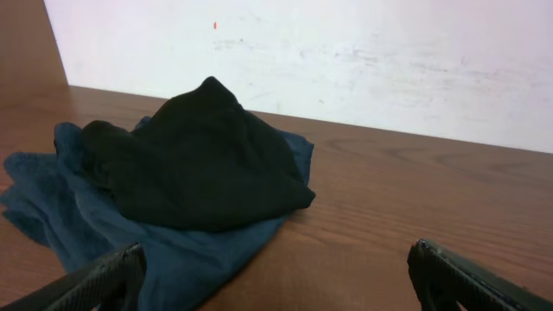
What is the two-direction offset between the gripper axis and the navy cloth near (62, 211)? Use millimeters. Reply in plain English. The gripper should go 194 millimetres left and 83 millimetres down.
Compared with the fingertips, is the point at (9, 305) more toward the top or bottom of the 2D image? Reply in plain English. The point at (9, 305) is closer to the bottom edge than the fingertips.
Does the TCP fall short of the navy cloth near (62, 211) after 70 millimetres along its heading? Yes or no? yes
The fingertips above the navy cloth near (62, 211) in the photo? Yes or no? No.
